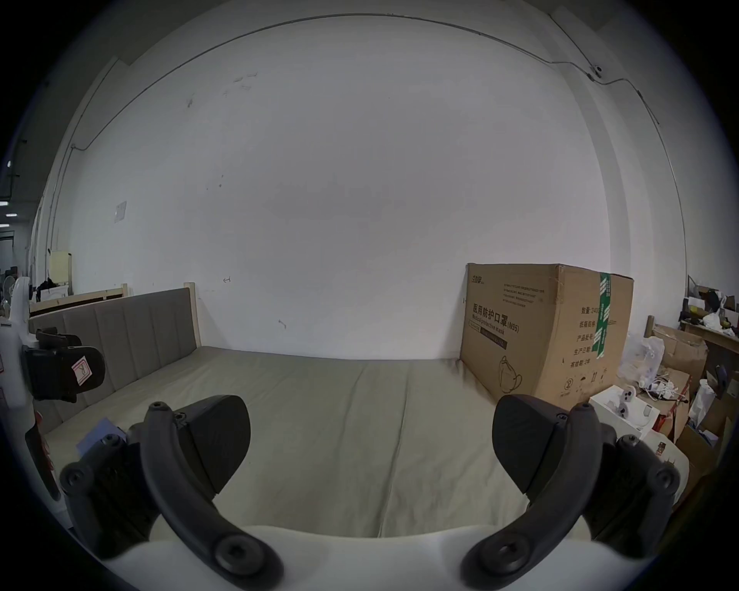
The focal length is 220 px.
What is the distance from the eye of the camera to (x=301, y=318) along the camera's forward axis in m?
1.060

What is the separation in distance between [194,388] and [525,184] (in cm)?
188.1

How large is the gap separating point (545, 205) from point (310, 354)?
1589 mm

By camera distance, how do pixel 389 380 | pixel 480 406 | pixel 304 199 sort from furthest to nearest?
1. pixel 304 199
2. pixel 389 380
3. pixel 480 406

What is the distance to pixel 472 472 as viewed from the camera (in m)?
0.363

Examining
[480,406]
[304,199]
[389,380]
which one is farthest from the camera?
[304,199]

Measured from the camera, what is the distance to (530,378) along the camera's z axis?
50.8 centimetres

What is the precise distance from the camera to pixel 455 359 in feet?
3.484

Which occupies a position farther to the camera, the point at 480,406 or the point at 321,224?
the point at 321,224

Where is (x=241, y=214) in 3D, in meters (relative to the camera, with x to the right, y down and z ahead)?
(-0.686, -0.435, 0.993)

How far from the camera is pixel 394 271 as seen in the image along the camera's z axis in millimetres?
1031

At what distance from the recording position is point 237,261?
1026mm

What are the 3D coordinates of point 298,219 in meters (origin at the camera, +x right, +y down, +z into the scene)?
(-0.351, -0.374, 0.999)

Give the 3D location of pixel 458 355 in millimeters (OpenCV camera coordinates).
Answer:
(478, 317, 1079)

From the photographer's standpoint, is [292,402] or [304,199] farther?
[304,199]

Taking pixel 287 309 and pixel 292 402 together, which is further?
pixel 287 309

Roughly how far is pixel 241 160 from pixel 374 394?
1.372 m

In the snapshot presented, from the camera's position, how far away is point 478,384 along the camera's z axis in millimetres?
780

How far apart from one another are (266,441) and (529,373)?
0.770 metres

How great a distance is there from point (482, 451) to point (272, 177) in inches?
55.59

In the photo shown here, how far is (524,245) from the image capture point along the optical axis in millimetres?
985

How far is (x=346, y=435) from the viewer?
1.706ft

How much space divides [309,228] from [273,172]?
39.1cm
